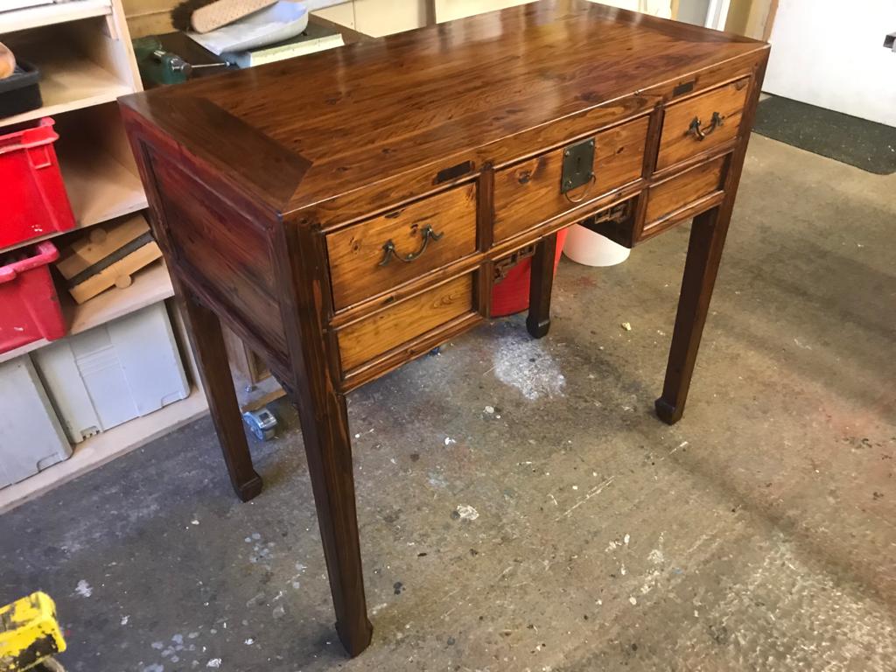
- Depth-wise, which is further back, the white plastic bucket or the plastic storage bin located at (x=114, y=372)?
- the white plastic bucket
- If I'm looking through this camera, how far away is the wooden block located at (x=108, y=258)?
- 2.45 meters
